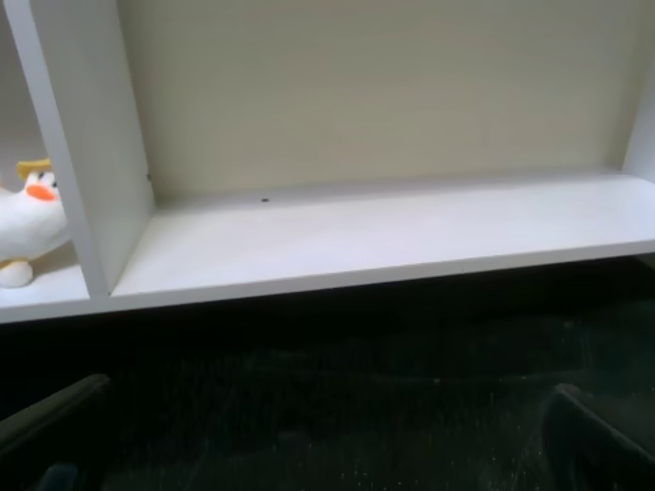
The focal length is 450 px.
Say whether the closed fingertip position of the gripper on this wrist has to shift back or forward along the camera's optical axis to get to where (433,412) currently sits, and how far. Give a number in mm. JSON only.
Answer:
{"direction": "forward", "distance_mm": 215}

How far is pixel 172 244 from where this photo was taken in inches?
14.43

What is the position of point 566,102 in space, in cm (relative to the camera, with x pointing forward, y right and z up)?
(49.2, 26.6, 15.8)

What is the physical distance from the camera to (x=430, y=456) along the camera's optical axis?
0.926 ft

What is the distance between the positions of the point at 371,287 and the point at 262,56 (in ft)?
0.817

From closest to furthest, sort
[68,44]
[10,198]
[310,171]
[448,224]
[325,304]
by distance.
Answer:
[68,44]
[10,198]
[448,224]
[325,304]
[310,171]

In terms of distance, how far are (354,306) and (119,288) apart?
0.217 m

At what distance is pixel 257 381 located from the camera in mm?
349

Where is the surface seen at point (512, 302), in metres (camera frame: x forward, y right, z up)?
(0.433, 0.180, -0.055)

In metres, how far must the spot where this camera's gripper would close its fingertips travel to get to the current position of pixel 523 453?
0.241

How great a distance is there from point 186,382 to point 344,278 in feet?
0.500

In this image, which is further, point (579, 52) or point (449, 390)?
point (579, 52)

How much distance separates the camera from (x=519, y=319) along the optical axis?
40.8 cm

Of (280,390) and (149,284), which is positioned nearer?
(149,284)

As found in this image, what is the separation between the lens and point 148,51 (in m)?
0.401

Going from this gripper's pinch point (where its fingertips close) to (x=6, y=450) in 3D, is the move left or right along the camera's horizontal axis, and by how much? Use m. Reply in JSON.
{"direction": "left", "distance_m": 0.050}

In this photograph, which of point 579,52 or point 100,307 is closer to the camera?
point 100,307

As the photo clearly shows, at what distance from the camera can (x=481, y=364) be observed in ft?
1.166

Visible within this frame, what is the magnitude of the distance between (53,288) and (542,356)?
1.223 feet

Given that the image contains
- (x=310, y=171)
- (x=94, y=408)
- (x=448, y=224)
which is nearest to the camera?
(x=94, y=408)

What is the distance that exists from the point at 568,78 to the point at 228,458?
1.624 feet

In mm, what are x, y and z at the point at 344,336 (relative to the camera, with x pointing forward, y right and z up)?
(397, 15, -81)

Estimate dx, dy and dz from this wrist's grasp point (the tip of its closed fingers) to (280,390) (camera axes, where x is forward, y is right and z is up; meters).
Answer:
(0.240, -0.037, -0.079)

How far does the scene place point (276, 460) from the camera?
28.4cm

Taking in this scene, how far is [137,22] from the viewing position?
15.33 inches

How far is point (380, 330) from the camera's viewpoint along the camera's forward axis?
0.401m

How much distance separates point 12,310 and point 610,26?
1.949 feet
